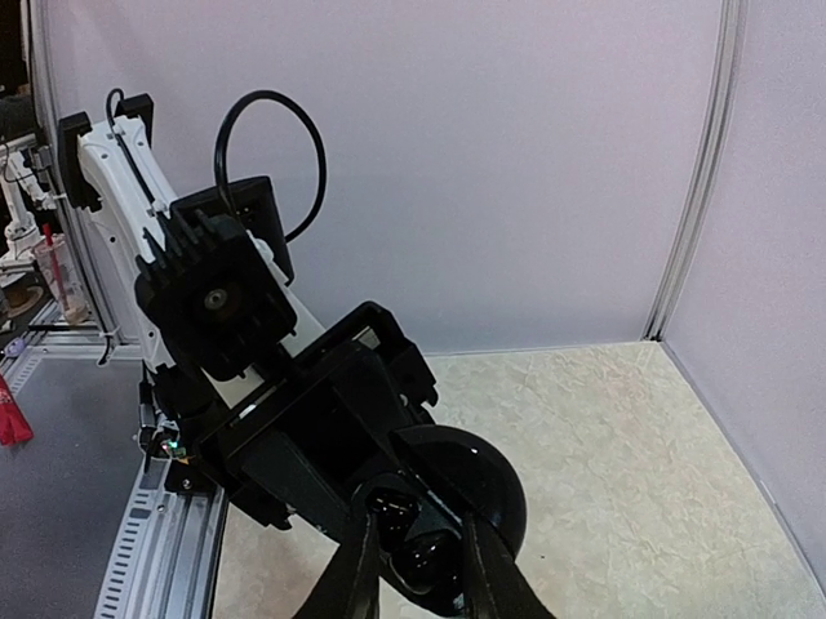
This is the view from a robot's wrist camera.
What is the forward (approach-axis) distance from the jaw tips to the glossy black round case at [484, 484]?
0.7 cm
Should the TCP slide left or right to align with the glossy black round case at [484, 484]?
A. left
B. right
B. right
